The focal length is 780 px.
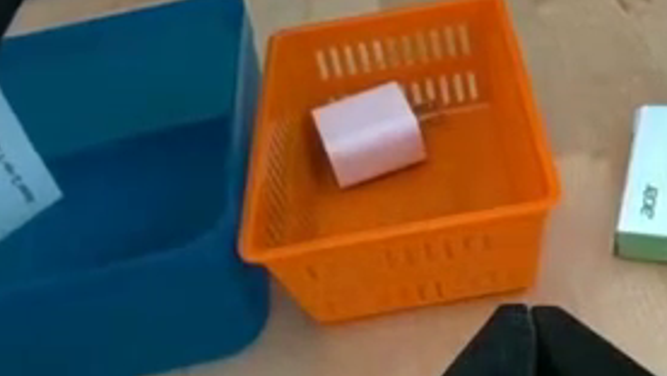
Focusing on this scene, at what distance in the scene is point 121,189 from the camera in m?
0.417

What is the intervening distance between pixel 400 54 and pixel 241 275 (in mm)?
147

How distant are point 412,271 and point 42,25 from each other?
407 millimetres

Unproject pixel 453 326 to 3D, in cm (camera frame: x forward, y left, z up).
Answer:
(29.8, -4.7, -5.4)

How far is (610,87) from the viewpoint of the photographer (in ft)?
1.259

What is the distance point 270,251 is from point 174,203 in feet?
0.440

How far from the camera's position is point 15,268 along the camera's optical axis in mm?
391

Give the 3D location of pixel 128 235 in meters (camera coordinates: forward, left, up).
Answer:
(0.389, 0.094, -0.022)

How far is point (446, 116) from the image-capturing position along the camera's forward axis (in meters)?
0.391

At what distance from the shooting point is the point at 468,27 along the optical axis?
37.2 cm

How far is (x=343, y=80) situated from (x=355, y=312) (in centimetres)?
13.3

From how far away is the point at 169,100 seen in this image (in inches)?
17.18

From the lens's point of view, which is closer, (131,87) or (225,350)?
(225,350)

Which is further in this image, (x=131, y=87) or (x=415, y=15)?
(x=131, y=87)

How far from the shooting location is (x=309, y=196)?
35.9 cm

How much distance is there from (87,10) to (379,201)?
332 millimetres

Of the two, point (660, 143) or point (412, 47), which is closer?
point (660, 143)

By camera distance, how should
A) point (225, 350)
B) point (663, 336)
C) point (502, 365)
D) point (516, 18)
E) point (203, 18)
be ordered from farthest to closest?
point (516, 18)
point (203, 18)
point (225, 350)
point (663, 336)
point (502, 365)

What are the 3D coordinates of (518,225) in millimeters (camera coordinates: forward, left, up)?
(264, -64, -13)

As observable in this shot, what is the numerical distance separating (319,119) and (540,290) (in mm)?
132

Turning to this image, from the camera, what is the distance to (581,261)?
30.5cm

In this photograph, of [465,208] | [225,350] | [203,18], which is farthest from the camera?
[203,18]

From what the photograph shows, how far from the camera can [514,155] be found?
1.087 feet
